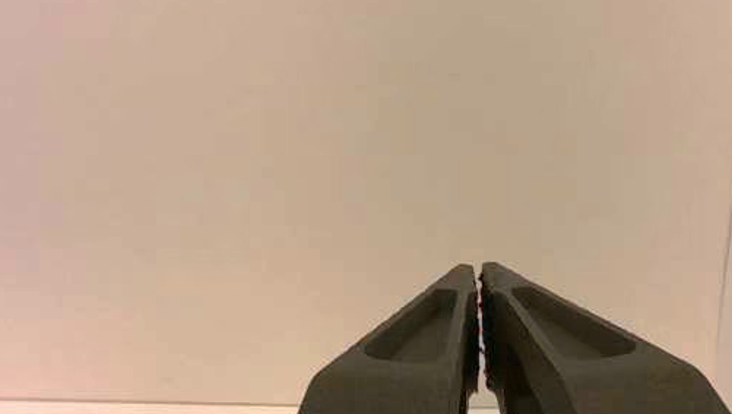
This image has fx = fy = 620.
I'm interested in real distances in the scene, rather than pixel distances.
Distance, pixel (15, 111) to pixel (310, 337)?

0.285 meters

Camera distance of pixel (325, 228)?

0.499 meters

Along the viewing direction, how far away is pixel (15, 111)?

0.497 meters

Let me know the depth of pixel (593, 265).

0.483 meters

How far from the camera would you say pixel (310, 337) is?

0.535 meters

